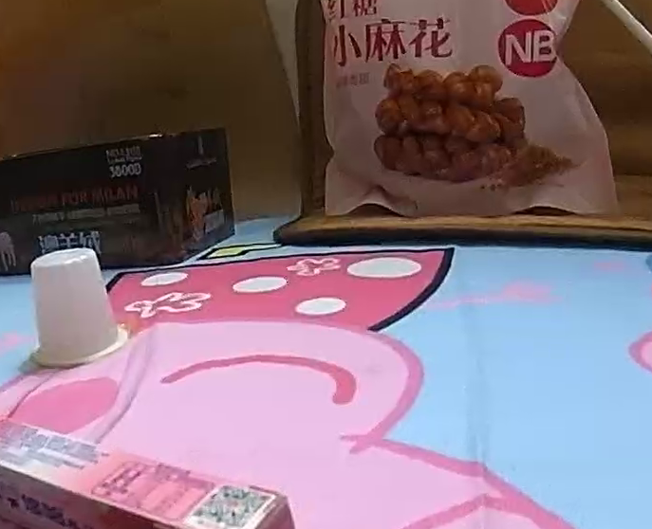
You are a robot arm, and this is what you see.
- I'd like to know the distance between the large pink snack bag @ [460, 57] and the spot at pixel [527, 260].
- 16.4cm
- distance from camera to the large pink snack bag @ [460, 57]?
- 47.0cm
- What's the camera's distance to the spot at pixel [177, 7]?
- 57.7cm
- Let me know whether the spot at pixel [330, 460] is farther from the camera than 50cm. Write 1 for yes and 0 for no.
- 0
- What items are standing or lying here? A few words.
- Snack bag, black box, white cup, pink box
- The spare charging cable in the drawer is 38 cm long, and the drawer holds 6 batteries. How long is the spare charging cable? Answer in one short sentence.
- The spare charging cable is 38 cm long.
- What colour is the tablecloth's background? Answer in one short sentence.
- The tablecloth's background is light blue.
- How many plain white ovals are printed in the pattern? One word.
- Four
